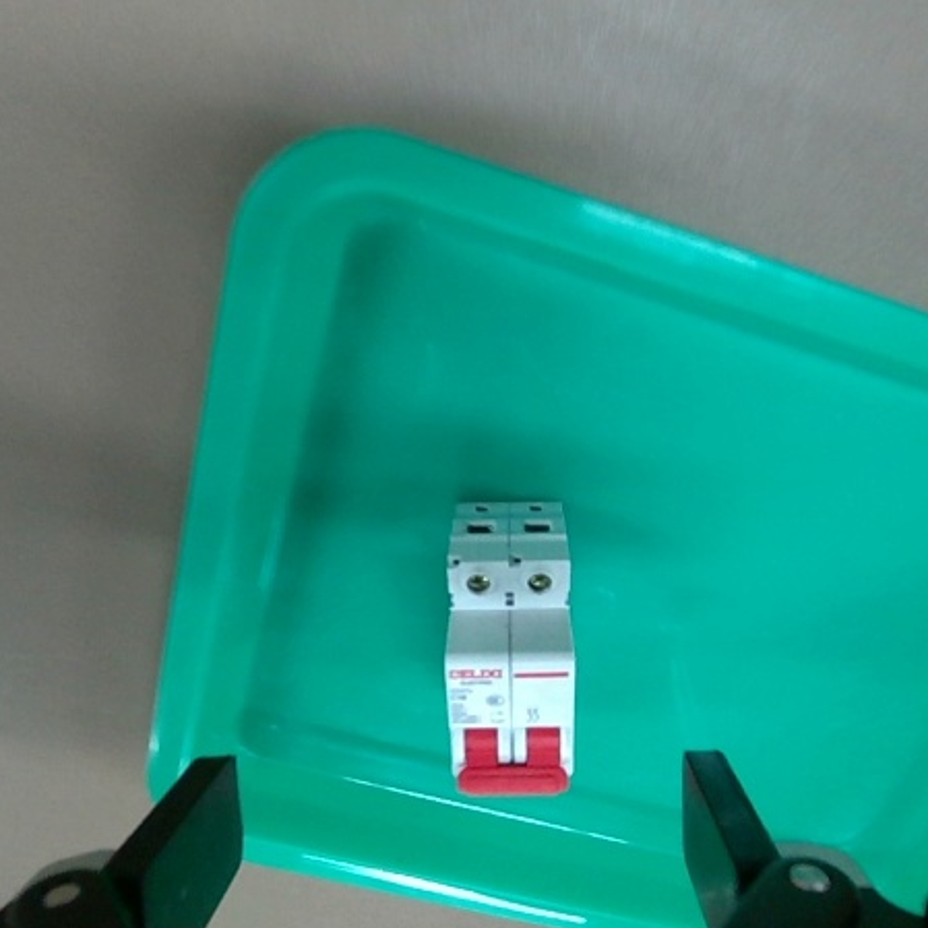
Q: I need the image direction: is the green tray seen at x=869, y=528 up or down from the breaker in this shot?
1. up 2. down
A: 1.
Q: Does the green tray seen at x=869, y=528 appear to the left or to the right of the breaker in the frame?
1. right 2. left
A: 1.
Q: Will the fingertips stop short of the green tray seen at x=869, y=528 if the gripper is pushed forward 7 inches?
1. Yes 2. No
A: 2.
